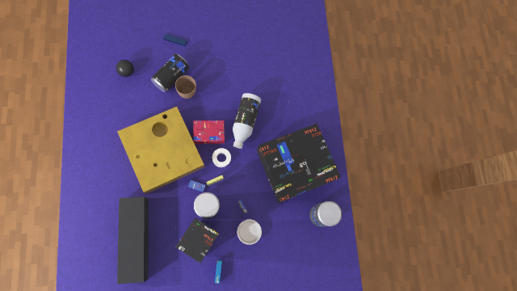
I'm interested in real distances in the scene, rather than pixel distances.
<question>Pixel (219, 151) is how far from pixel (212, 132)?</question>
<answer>66 mm</answer>
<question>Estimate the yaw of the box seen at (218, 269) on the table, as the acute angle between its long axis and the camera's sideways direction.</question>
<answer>85 deg</answer>
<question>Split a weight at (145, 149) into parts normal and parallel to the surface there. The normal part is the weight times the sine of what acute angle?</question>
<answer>90 deg</answer>
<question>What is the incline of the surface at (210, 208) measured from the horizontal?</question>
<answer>0 deg</answer>
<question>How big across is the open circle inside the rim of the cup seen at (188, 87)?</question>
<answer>63 mm</answer>
